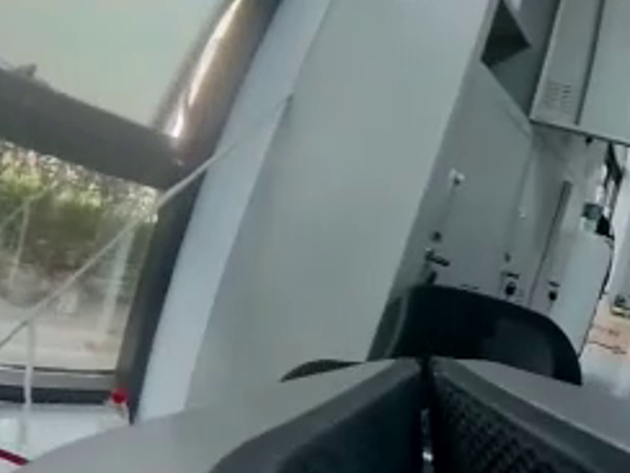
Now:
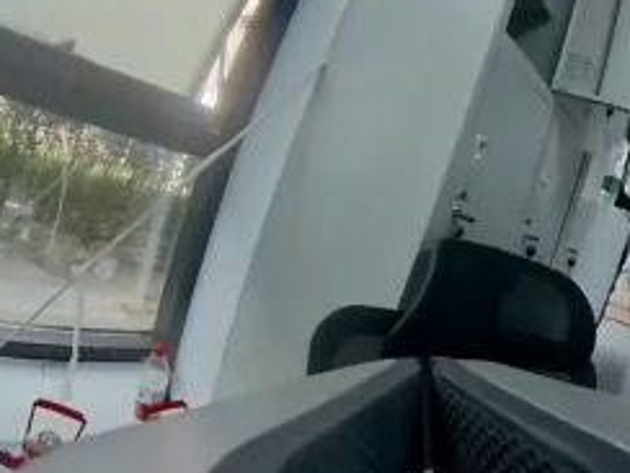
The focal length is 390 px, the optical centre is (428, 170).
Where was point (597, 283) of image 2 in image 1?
[579, 317]
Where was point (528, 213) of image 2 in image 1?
[506, 247]
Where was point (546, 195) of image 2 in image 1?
[525, 227]
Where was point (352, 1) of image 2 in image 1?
[322, 27]
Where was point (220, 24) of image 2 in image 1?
[187, 51]
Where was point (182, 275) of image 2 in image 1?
[143, 314]
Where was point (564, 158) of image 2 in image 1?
[543, 189]
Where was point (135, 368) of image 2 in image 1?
[95, 411]
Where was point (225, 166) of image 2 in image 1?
[189, 199]
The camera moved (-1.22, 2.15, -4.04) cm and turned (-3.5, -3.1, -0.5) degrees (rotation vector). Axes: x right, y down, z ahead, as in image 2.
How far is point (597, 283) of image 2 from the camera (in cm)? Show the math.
In image 1: (579, 317)
Lens distortion: too large to triangulate
Depth by eye ≈ 153.3 cm
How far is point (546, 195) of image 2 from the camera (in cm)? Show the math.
In image 1: (525, 227)
Lens distortion: small
With the camera's turn undone = (525, 227) rotated by (3.5, 3.1, 0.5) degrees = (547, 204)
Shift in y = 204 - 195 = 9 px, too small to triangulate
Depth by eye ≈ 92.9 cm
